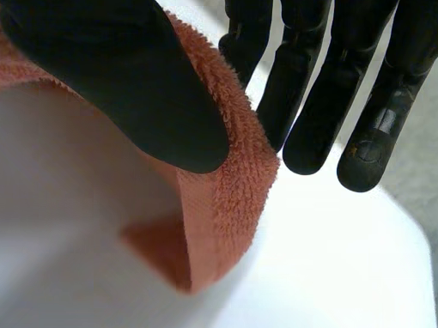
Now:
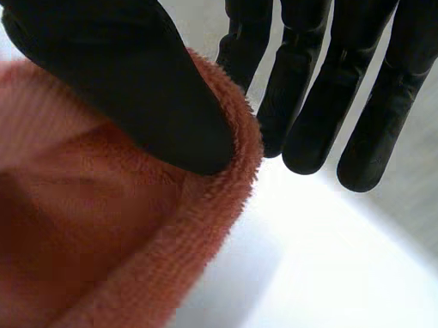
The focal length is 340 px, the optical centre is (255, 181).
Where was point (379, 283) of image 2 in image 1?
[339, 210]
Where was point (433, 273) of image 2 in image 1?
[390, 209]
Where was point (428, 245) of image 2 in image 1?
[390, 187]
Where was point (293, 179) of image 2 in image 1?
hidden
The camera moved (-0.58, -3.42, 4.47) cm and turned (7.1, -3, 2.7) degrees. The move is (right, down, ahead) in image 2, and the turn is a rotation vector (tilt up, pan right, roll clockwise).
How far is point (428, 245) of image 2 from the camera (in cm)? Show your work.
Same point in image 1: (390, 187)
Lens distortion: small
Corrected for the turn = (390, 187) rotated by (-7.1, 3, -2.7) degrees = (414, 223)
Parallax in y = 223 − 245 = -22 px
Pixels from centre = 223 − 181 = 42 px
Depth = (focal length × move down − pixels from centre × move ahead) / parallax = (340 × (-3.42) − 42 × 4.47) / (-22) = (-1162.8 − 187.74) / (-22) = -1350.54 / (-22) = 61.4 cm
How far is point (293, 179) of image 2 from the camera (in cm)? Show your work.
Same point in image 1: hidden, so can't triangulate
Depth by eye ≈ 47.7 cm
